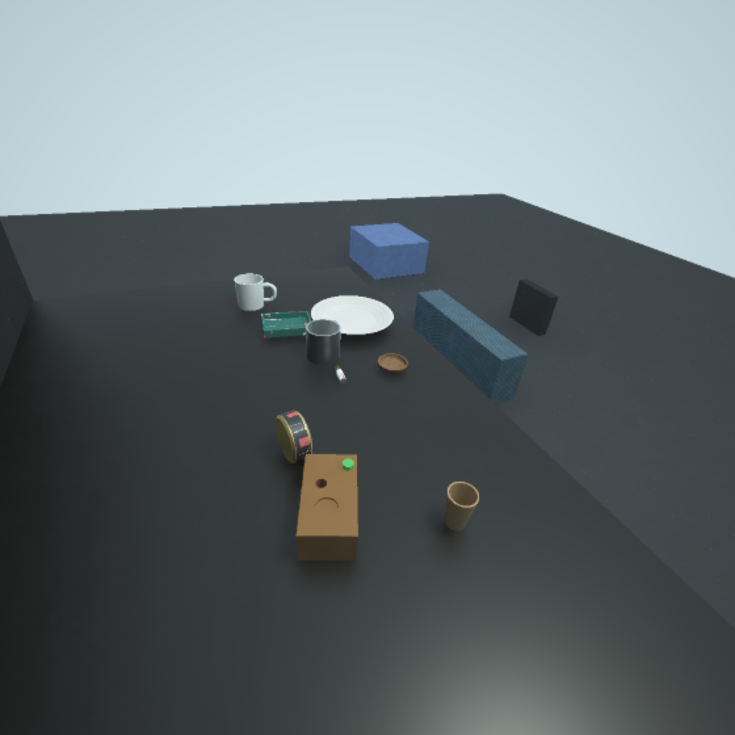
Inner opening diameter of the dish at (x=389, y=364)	0.06m
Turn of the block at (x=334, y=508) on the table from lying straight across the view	88 degrees
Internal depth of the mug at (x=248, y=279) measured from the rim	0.07m
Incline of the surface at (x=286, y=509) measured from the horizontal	0 degrees
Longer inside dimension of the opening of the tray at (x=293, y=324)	0.11m
